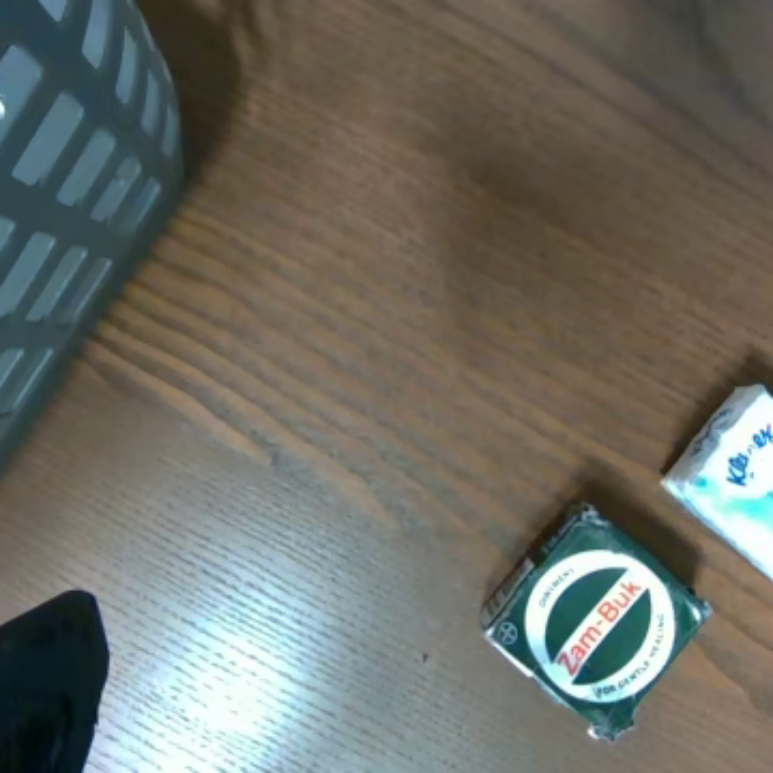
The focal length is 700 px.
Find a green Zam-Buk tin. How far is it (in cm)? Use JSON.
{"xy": [591, 619], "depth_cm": 26.0}
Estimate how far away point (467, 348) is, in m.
0.29
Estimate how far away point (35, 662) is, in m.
0.08
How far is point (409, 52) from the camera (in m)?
0.29
